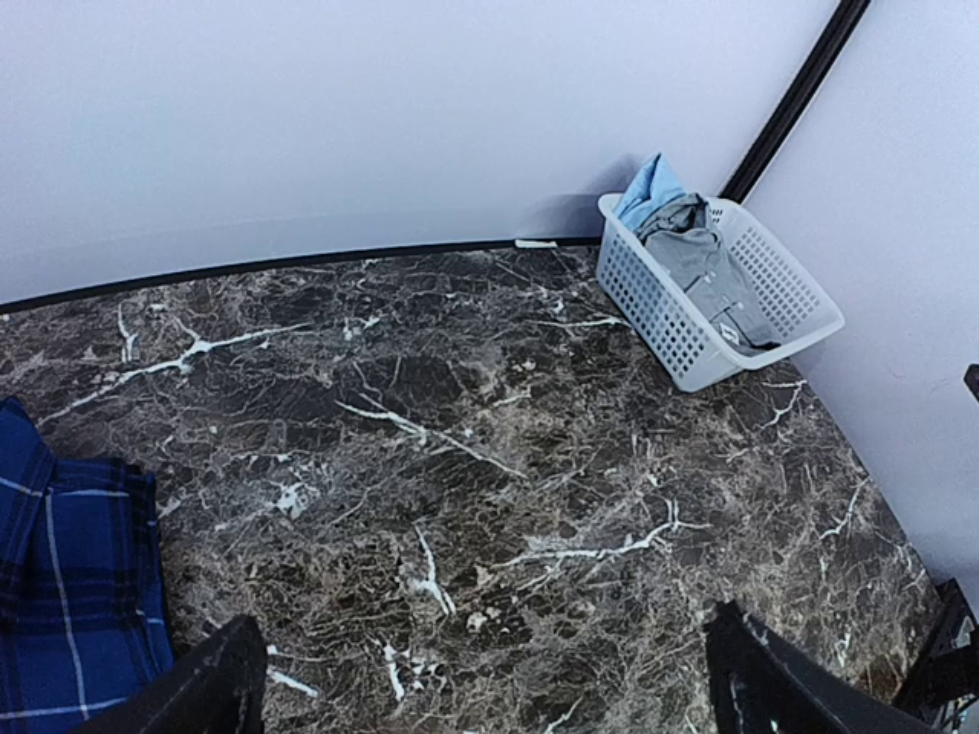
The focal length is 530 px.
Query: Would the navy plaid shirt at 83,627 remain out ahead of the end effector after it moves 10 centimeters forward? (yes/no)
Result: no
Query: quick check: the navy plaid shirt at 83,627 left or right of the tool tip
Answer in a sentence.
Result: The side of the gripper that the navy plaid shirt at 83,627 is on is the left.
